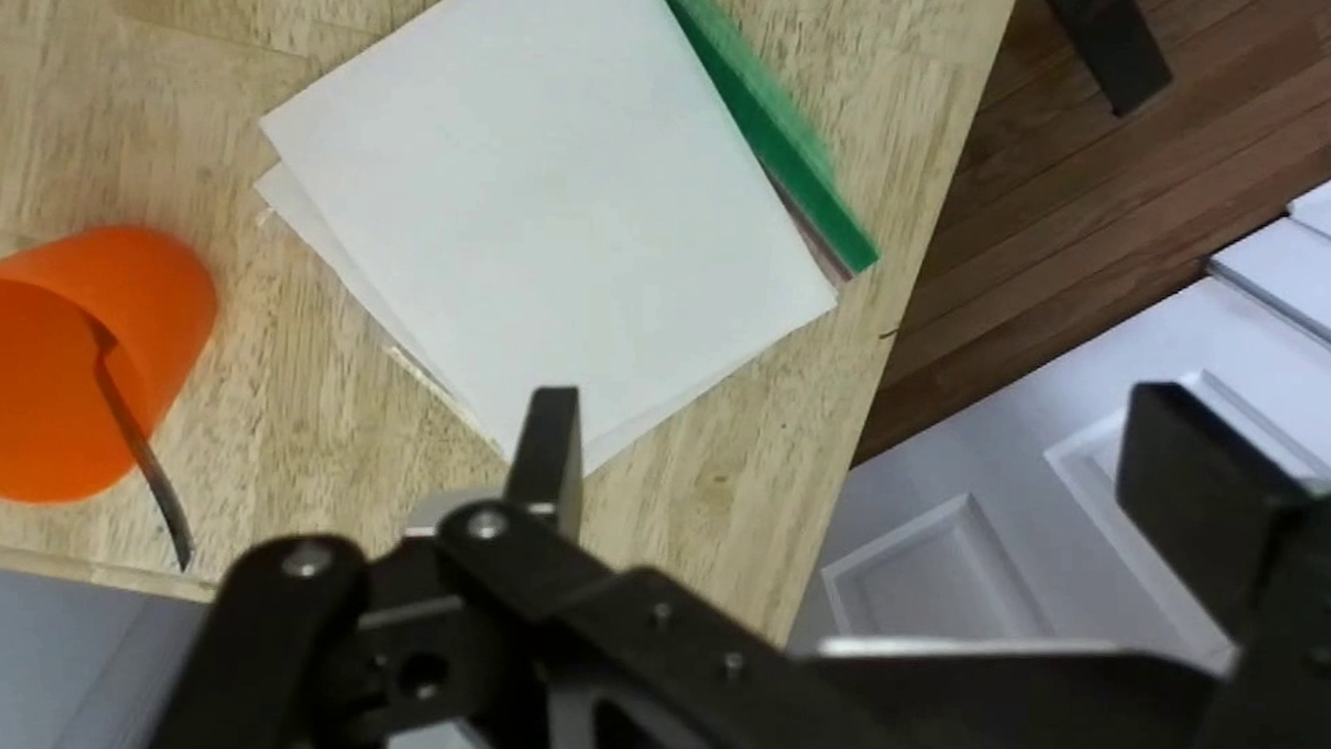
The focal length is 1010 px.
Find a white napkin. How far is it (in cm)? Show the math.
Pixel: (559, 173)
Edges: (414, 19), (670, 415)
Apparent span = √((670 − 414)² + (415 − 19)²) = 472 px
True span ≈ 17.5 cm
Depth = focal length × true span ÷ apparent span = 1010 × 17.5 ÷ 472 = 37.4 cm
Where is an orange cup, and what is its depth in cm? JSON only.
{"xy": [52, 358], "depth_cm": 30.9}
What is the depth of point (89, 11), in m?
0.34
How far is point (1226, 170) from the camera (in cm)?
139.9
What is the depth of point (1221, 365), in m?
1.30
